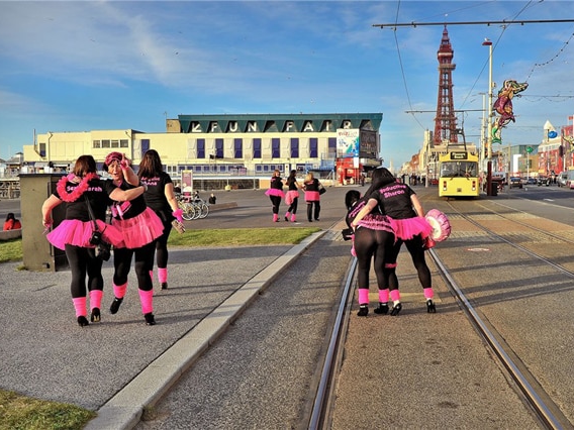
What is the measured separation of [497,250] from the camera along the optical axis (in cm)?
1206

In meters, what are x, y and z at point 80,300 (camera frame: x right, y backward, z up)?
(-2.14, -5.91, -0.89)

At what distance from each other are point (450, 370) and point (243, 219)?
60.5ft

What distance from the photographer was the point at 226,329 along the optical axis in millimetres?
5879

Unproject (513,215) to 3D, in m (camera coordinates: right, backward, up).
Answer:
(9.04, -22.50, -0.02)

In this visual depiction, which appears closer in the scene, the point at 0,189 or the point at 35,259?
the point at 35,259

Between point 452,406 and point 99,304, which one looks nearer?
point 452,406

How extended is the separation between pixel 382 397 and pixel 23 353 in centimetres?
315

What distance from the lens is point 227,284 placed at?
819cm

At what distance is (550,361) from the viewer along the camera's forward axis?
4.84 m

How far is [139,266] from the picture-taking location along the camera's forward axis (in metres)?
6.09

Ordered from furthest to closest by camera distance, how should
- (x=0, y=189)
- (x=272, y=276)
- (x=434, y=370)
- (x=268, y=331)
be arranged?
1. (x=0, y=189)
2. (x=272, y=276)
3. (x=268, y=331)
4. (x=434, y=370)

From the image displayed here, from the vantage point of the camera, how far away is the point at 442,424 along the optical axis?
3.63 m

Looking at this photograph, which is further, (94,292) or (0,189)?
(0,189)

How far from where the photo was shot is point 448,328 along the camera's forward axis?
5.96m

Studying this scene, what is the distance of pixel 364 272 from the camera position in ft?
21.1

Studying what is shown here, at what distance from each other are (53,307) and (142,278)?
1.62 m

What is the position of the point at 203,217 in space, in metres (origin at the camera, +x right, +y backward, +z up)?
(-3.62, -24.67, -0.11)

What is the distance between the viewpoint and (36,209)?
9.62 metres

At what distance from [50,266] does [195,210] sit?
48.0 feet

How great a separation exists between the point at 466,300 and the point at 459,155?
102ft

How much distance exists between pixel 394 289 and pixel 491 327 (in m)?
1.16

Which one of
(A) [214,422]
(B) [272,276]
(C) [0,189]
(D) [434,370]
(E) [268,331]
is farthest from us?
(C) [0,189]
